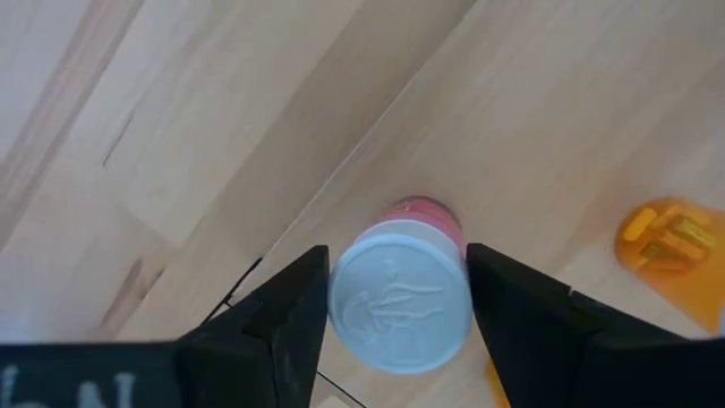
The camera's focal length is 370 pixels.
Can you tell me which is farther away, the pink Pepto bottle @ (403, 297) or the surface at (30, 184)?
surface at (30, 184)
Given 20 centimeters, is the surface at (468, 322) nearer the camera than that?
yes
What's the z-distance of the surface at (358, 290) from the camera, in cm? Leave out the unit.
9.2
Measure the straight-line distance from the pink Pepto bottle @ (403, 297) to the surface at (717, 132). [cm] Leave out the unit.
16.7
